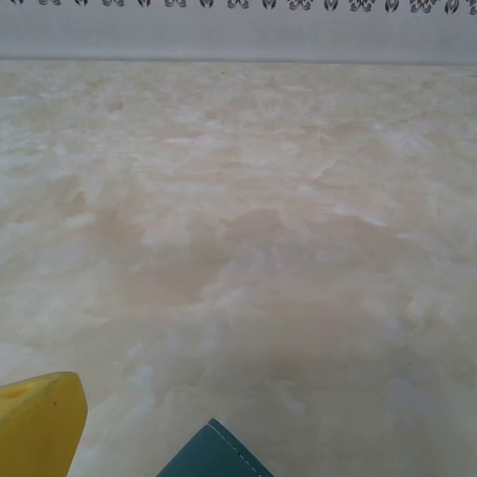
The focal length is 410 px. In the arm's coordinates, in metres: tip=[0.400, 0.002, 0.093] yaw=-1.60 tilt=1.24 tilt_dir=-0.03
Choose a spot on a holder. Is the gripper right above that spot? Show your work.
Holder: pixel (207, 460)
Spot straight below the gripper: below the picture
Offset right in the picture ≈ -0.027 m
Offset up in the picture ≈ 0.004 m
Picture right, in the arm's axes = (cos(yaw), sin(yaw)) = (cos(-1.60), sin(-1.60)) = (-0.029, -1.000)
Picture up, in the arm's axes = (-sin(yaw), cos(yaw)) = (1.000, -0.029)
Move = offset right × picture right + offset up × picture up = -0.027 × (-0.029, -1.000) + 0.004 × (1.000, -0.029) = (0.005, 0.027) m
Goal = tip + move = (0.400, 0.002) + (0.005, 0.027) = (0.405, 0.029) m
Length of the move = √(0.005² + 0.027²) = 0.027 m
Lined up (within 0.02 m)? 0.027 ≥ 0.02, so no
